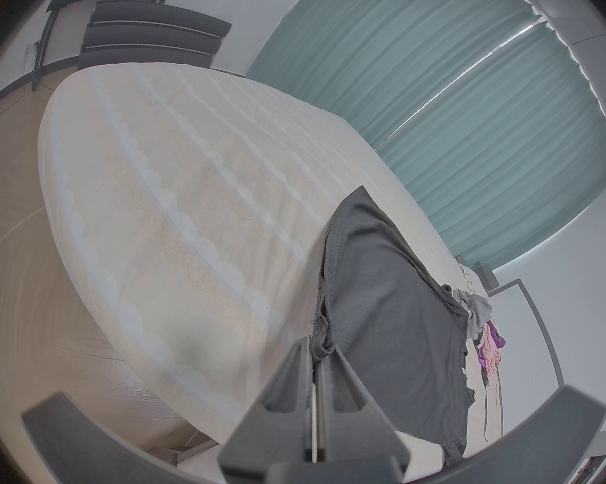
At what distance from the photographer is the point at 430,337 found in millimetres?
271

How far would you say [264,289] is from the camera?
15.5 centimetres

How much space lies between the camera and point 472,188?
1181 mm

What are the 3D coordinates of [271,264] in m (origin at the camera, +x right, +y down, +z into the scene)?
(-0.031, 0.022, 0.173)

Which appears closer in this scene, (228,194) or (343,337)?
(343,337)

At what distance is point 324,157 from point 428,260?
1.572 ft

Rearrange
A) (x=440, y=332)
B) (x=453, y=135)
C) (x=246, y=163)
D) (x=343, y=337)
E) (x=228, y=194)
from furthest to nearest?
(x=453, y=135) > (x=440, y=332) > (x=246, y=163) > (x=228, y=194) > (x=343, y=337)

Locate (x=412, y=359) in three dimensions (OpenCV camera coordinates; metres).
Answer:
(0.160, 0.173, 0.211)

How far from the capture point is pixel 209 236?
149 mm

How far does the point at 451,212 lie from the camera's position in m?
1.361

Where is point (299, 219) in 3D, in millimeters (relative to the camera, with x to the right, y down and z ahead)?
(-5, -29, 234)

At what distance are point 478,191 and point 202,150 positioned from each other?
1.942m

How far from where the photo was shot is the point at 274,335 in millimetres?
137

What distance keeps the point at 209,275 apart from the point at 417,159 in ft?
5.754

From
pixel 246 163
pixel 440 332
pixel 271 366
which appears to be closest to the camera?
pixel 271 366

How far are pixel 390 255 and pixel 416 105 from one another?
5.328 ft

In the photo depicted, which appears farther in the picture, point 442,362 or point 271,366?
point 442,362

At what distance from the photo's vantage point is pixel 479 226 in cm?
127.2

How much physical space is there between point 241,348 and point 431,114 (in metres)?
1.862

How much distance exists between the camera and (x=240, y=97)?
1.088 ft

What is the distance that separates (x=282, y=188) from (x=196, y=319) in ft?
0.634

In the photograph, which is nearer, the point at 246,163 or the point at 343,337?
the point at 343,337

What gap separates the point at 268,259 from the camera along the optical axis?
0.572 ft
